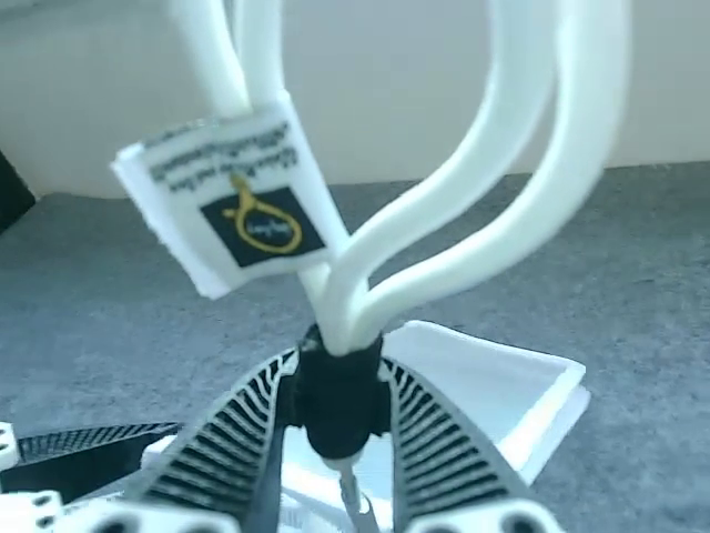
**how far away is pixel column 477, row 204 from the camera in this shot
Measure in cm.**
49.9 centimetres.

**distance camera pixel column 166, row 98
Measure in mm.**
572 millimetres.

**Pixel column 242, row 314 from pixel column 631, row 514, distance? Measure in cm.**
32.0 centimetres.

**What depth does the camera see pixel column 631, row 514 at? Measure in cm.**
25.0 centimetres.

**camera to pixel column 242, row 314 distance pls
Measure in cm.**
44.1 centimetres.

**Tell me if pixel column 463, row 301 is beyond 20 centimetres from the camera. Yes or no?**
Yes.

